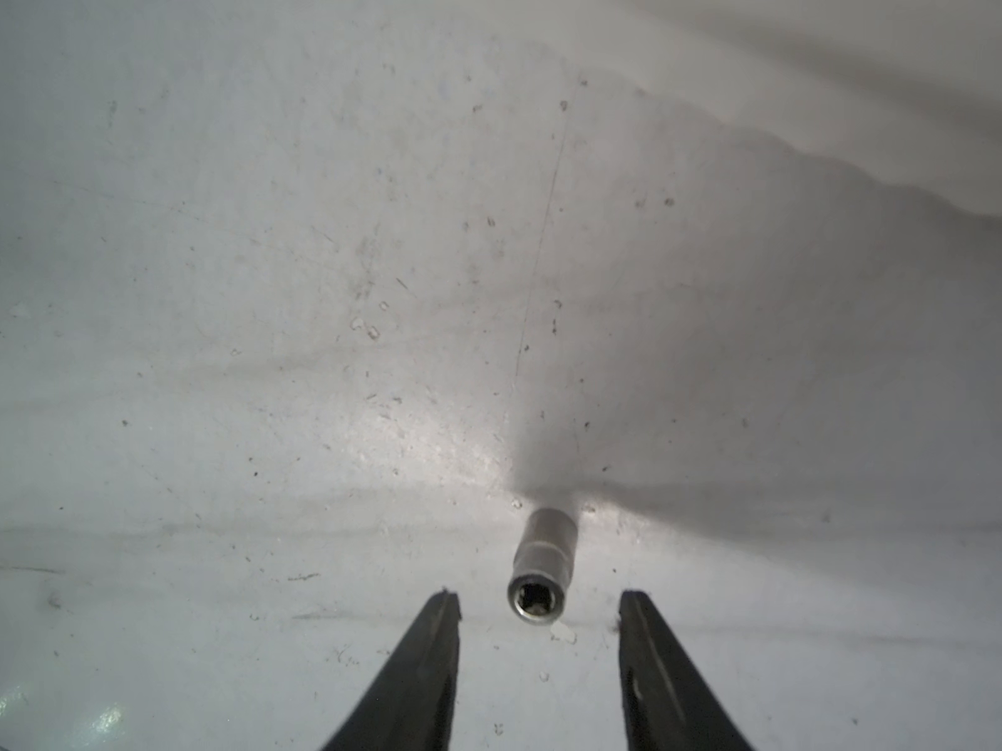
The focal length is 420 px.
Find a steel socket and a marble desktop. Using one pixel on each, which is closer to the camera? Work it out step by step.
Steel socket: pixel (543, 572), depth: about 10.0 cm
Marble desktop: pixel (213, 326), depth: about 12.5 cm
Comparison: 10.0 < 12.5
Answer: steel socket
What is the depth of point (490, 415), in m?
0.117
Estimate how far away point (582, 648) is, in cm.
13.2
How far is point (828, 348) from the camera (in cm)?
9.7
